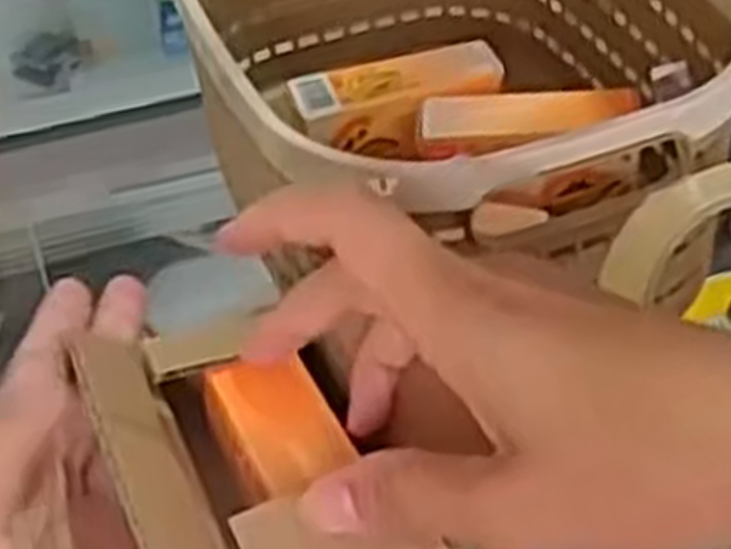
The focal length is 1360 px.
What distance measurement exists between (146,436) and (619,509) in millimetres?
129

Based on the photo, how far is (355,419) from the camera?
1.151 feet

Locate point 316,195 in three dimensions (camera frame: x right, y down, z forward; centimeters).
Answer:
(-1.1, -1.8, 31.5)

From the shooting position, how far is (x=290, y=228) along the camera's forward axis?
1.050 ft

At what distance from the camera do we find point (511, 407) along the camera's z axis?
286 millimetres

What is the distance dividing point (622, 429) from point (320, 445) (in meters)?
0.096

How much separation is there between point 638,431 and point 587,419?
0.011m

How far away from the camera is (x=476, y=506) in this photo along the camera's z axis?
0.954 feet

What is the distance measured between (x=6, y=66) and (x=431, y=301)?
1755 millimetres

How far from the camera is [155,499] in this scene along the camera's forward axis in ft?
1.069

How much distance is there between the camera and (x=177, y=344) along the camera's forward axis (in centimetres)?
36.7

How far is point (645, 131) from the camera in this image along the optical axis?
1.226 feet

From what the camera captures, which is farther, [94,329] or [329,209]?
[94,329]

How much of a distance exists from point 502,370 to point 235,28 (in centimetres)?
28.9

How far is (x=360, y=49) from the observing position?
0.571m

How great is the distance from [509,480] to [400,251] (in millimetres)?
56

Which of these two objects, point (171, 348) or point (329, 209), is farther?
point (171, 348)

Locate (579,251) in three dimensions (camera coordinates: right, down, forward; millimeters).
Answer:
(63, -7, 396)

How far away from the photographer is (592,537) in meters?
0.277

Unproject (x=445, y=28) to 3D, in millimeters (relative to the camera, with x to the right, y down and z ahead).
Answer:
(34, -104, 572)
